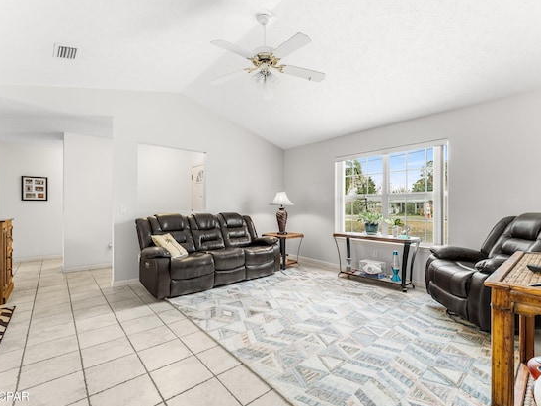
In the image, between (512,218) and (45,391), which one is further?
(512,218)

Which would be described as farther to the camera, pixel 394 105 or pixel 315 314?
pixel 394 105

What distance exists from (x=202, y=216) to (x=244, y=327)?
7.74ft

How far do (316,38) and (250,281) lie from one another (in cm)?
328

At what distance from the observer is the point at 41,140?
17.8ft

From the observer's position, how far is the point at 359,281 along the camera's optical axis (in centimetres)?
423

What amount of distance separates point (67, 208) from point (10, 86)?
224 cm

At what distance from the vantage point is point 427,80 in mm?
3168

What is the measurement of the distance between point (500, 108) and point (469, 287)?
2.25 m

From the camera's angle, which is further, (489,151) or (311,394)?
(489,151)

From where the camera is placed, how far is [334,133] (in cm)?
501

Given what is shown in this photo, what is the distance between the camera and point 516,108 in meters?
3.16

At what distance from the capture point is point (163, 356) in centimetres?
215

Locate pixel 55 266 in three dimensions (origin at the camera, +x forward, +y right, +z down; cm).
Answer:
(524, -403, 119)

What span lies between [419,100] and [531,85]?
108 cm

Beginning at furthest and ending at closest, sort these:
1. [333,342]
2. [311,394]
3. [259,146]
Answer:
1. [259,146]
2. [333,342]
3. [311,394]

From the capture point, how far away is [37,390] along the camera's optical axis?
176 centimetres

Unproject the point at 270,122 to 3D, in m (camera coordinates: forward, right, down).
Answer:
(5.09, 0.01, -1.46)

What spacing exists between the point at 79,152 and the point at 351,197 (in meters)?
5.04

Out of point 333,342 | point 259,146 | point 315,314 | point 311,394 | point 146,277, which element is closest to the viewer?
point 311,394

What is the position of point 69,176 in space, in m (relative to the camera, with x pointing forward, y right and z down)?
(5.00, -3.59, -0.47)

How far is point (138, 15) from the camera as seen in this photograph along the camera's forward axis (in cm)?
254

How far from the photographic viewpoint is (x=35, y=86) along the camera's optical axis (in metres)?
3.51
